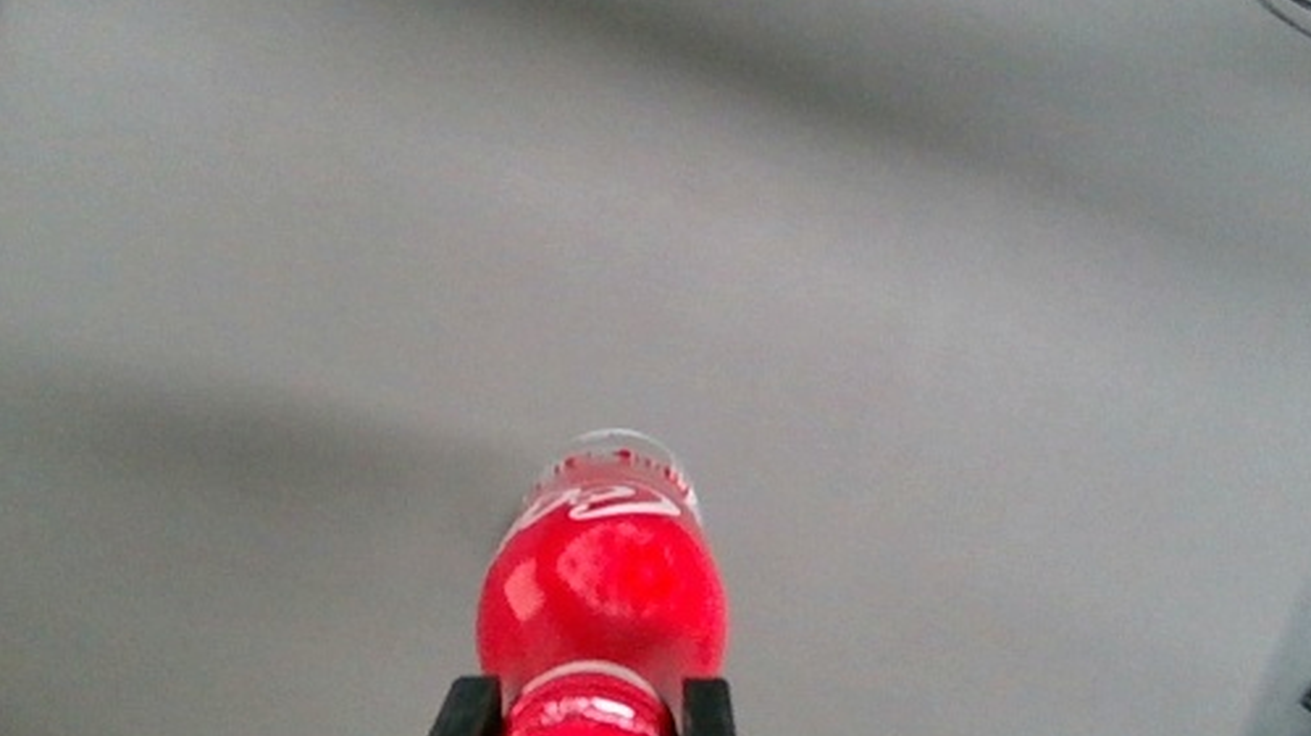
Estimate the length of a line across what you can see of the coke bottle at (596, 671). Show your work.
Actual size ≈ 4.2 cm
Edge pixels: (484, 671), (718, 671)
Size in the image = 718 - 484 = 234 px
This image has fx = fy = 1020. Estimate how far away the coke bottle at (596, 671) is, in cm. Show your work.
Depth = focal length · actual size / size in the image = 1020 · 4.2 / 234 = 18.3 cm
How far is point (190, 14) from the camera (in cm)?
60.2
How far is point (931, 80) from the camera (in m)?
0.654
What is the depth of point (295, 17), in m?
0.608
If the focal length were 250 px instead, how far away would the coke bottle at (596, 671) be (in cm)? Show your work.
Depth = focal length · actual size / size in the image = 250 · 4.2 / 234 = 4.5 cm
